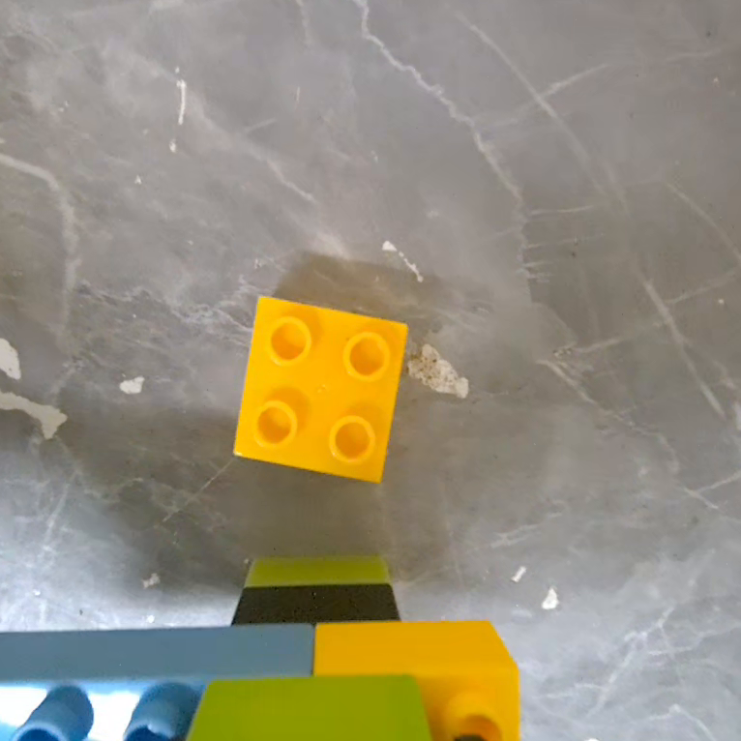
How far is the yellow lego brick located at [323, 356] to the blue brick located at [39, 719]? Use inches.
3 in.

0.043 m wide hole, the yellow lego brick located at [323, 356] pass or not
Yes.

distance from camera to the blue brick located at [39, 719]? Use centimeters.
10 cm.

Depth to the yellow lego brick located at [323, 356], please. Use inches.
5 in.

